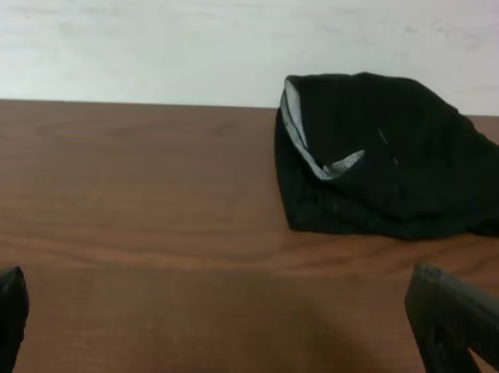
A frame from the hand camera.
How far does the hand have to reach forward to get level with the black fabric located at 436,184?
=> 277 mm.
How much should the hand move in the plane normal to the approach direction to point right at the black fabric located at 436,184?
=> 226 mm to the right; 118 mm down.
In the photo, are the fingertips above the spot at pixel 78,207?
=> No.
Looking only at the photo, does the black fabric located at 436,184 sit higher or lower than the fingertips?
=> Higher.
